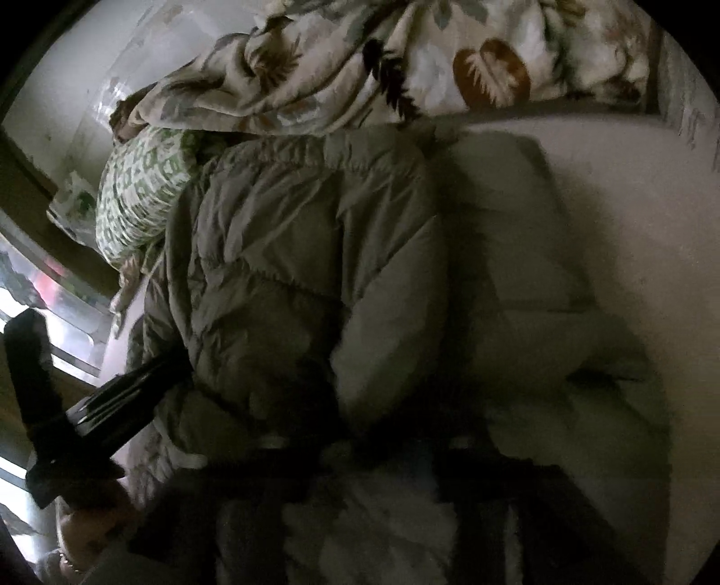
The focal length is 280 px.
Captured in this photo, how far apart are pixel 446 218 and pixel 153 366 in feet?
0.767

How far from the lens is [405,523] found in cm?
11.3

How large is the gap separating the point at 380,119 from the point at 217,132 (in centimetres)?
27.1

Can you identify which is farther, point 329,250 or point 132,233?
point 132,233

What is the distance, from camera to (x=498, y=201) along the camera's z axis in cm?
13.0

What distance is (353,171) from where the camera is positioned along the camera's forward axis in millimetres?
136

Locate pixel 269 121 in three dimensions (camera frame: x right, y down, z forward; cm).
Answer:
(-13.6, -27.7, 30.8)

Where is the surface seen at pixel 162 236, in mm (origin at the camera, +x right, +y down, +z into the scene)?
(-466, -184, 497)

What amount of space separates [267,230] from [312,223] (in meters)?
0.025

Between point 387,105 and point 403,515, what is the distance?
1.430ft

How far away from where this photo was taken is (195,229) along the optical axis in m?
0.172

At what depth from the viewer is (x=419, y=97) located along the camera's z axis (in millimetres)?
287

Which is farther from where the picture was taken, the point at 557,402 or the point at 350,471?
the point at 350,471

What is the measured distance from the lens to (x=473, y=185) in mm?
140

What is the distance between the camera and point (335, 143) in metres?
0.144

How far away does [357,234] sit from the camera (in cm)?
12.5

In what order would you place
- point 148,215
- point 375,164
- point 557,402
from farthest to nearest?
point 148,215 > point 375,164 > point 557,402
